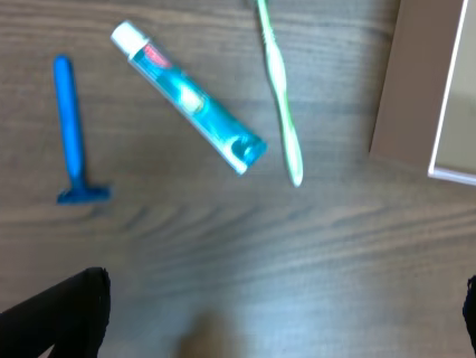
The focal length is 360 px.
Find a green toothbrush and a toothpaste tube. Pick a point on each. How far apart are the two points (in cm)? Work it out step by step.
Green toothbrush: pixel (274, 67), depth ≈ 29.7 cm
Toothpaste tube: pixel (235, 141), depth ≈ 29.8 cm
Difference in the image plane ≈ 6.8 cm
Depth difference = 29.8 − 29.7 = 0.1 cm
Distance = √(difference in the image plane² + depth difference²) = √(6.8² + 0.1²) = 6.8 cm
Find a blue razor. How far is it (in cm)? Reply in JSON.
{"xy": [81, 195], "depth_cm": 28.5}
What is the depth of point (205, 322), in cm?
32.4
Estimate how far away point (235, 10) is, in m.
0.298
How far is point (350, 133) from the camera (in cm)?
32.3
